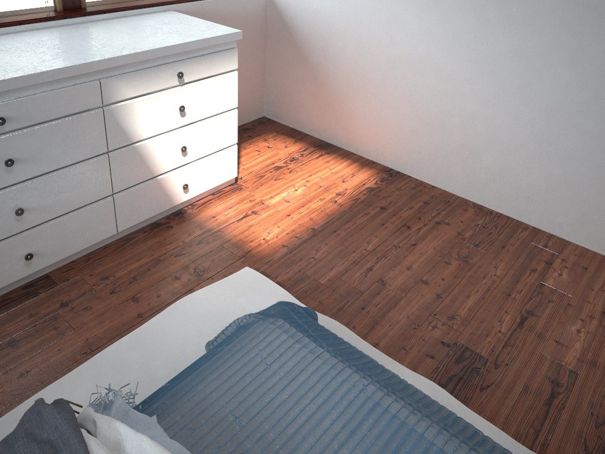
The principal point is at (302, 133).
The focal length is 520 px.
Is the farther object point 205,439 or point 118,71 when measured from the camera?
point 118,71

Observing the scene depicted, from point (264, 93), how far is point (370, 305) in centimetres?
200

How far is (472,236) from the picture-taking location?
8.53ft

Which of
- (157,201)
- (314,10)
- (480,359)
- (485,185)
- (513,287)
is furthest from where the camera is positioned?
(314,10)

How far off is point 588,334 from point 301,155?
1.82m

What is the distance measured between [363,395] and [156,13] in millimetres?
2190

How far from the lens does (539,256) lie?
248 cm

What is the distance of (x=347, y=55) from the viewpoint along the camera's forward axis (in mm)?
3181

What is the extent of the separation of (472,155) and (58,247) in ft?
6.86

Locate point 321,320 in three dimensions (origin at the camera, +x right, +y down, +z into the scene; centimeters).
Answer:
(8, 73, 202)

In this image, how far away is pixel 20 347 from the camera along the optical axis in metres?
1.83

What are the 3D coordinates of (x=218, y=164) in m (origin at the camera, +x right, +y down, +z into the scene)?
(-0.45, 0.16, 2.74)

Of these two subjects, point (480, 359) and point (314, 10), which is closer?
point (480, 359)

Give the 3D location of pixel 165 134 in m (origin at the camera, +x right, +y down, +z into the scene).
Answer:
(-0.64, 0.01, 2.40)

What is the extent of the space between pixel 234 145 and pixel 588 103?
1753 millimetres

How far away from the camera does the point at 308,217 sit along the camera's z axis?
2674 mm

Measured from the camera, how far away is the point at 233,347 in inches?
59.8

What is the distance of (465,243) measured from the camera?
2.54 meters

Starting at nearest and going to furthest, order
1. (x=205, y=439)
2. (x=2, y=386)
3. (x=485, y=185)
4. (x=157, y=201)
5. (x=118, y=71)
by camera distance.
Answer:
(x=205, y=439) < (x=2, y=386) < (x=118, y=71) < (x=157, y=201) < (x=485, y=185)

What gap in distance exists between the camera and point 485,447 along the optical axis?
1341 mm

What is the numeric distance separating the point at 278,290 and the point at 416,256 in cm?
70

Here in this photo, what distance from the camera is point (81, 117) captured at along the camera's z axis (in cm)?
204

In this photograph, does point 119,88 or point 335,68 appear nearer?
point 119,88
